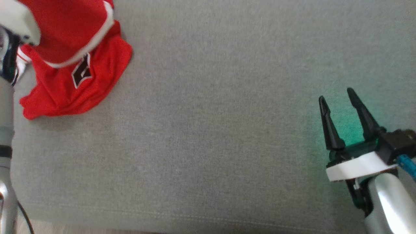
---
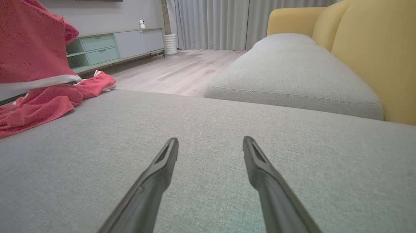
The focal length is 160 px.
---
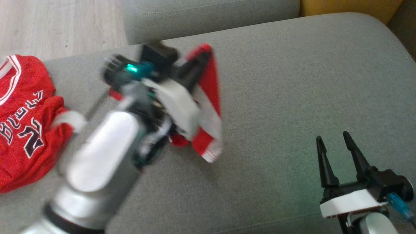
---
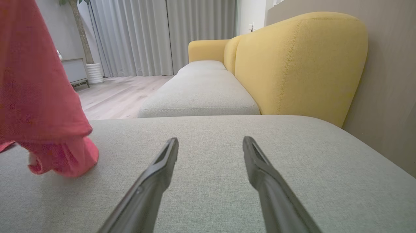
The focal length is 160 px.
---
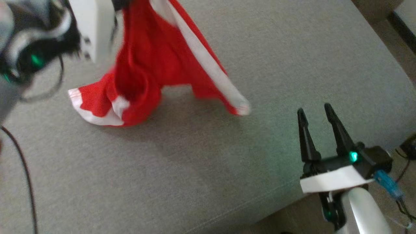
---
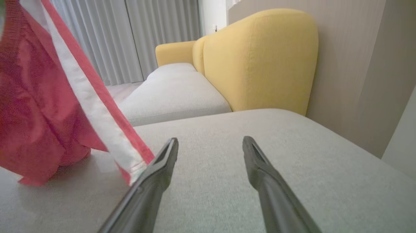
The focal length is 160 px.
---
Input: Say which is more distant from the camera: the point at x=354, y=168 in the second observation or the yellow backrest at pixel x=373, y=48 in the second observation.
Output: the yellow backrest at pixel x=373, y=48 in the second observation
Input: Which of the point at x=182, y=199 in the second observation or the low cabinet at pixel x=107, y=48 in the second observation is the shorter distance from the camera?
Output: the point at x=182, y=199 in the second observation
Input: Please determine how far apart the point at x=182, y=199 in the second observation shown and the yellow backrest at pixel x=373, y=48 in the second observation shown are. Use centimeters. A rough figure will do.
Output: 88cm
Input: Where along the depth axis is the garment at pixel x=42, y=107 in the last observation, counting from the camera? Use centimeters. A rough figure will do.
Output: 21cm
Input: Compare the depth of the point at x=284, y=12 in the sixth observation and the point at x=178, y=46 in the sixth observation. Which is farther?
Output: the point at x=178, y=46 in the sixth observation
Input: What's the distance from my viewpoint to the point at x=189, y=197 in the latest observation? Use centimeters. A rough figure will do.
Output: 23cm
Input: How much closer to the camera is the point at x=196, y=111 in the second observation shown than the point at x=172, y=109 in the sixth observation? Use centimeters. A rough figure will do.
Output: 39cm
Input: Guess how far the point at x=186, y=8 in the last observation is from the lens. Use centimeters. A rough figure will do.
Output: 321cm
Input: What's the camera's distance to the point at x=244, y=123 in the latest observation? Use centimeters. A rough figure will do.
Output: 43cm
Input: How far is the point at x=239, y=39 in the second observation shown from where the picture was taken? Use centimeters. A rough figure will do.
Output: 338cm
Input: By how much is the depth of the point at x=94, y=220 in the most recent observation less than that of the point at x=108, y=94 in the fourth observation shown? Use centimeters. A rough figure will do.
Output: 208cm
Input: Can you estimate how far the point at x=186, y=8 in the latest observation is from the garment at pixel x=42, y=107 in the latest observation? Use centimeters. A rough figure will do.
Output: 388cm
